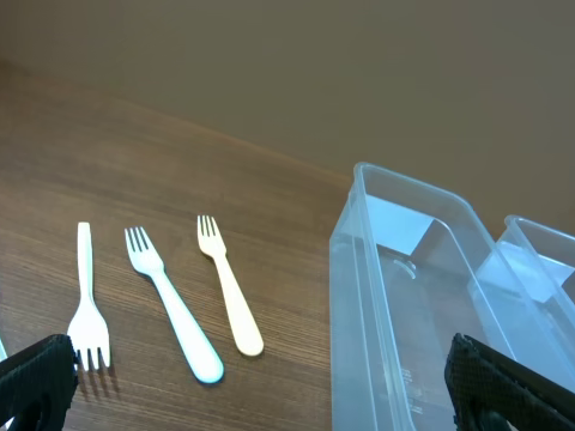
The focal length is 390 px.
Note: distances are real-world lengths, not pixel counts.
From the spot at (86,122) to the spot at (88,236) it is 23.1 cm.
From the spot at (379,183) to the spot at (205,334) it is 24.4 cm.
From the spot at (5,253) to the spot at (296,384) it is 24.6 cm.
